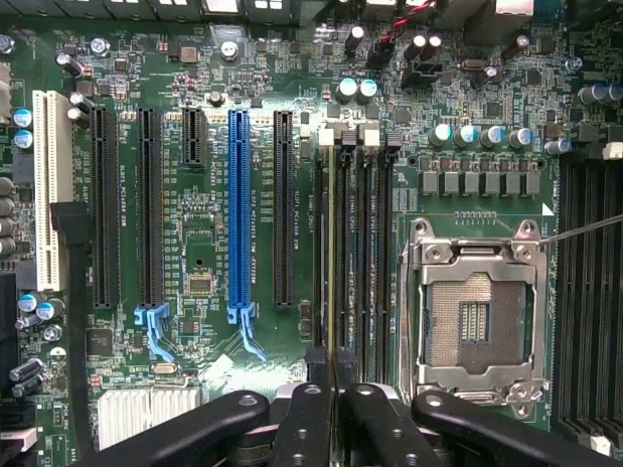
What's the z-distance of the thin green ram stick at 327,256 from the camera? Around 19.1 cm.
I'd like the distance from the camera to the spot at pixel 150,70. Around 18.4 cm.
How far apart, point to point, are the spot at pixel 9,201 and the thin green ram stick at 327,256? Around 14.9 cm.
From this vantage point, how far off is the spot at pixel 466,100? Around 19.6 cm.
Estimate the distance between the camera and the spot at pixel 471,38. Around 19.1 cm.
Is the camera more than 10 cm away from the spot at pixel 173,326? Yep.
Determine the distance from the spot at pixel 471,38 to the spot at pixel 150,70. Around 15.3 cm.
